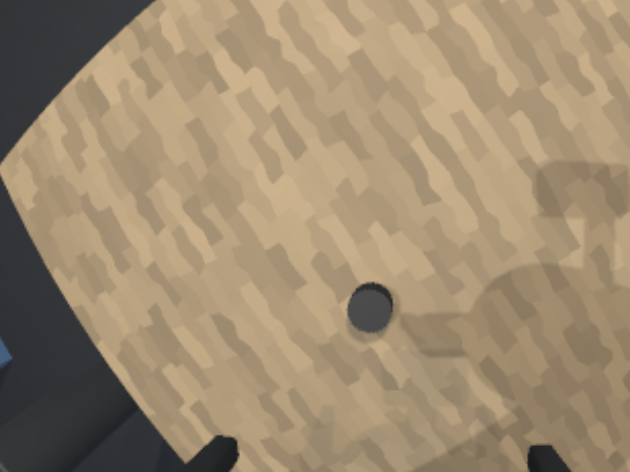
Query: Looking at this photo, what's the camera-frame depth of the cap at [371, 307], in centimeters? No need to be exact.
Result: ~28 cm
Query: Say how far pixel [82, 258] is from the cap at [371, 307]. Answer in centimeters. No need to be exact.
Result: ~22 cm
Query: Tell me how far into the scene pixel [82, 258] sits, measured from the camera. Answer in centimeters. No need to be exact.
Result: ~34 cm
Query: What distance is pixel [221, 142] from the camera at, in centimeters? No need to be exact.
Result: ~31 cm
